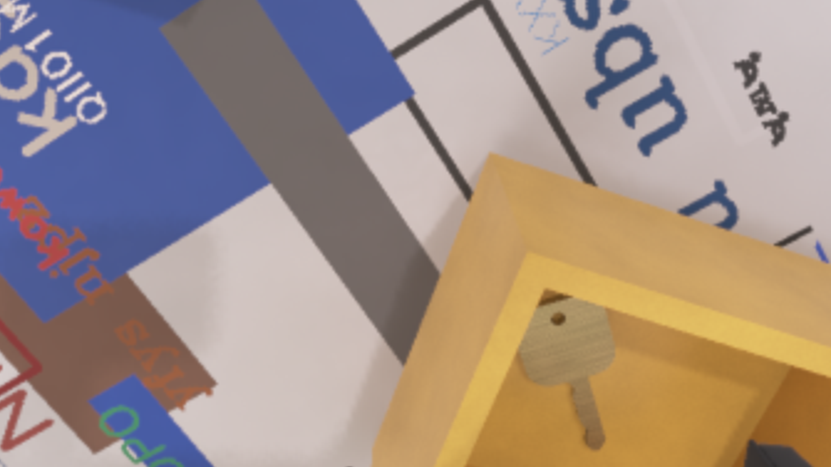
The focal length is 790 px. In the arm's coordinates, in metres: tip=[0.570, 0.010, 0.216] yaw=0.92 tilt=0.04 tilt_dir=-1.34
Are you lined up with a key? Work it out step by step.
Key: pixel (569, 353)
Where the gripper would land: (382, 156)
Gap right in the image ~ 0.052 m
Gap up in the image ~ -0.052 m
Image right, in the arm's axes = (cos(yaw), sin(yaw)) = (cos(0.92), sin(0.92)) = (0.606, 0.796)
Image up, in the arm's axes = (-sin(yaw), cos(yaw)) = (-0.796, 0.606)
Move = gap right * image right + gap up * image up = 0.052 * (0.606, 0.796) + (-0.052) * (-0.796, 0.606) = (0.073, 0.010) m
New position = tip + move = (0.570, 0.010) + (0.073, 0.010) = (0.643, 0.020) m
Length of the move = sqrt(0.073**2 + 0.010**2) = 0.074 m
Lined up (within 0.02 m)? 0.074 >= 0.02, so no
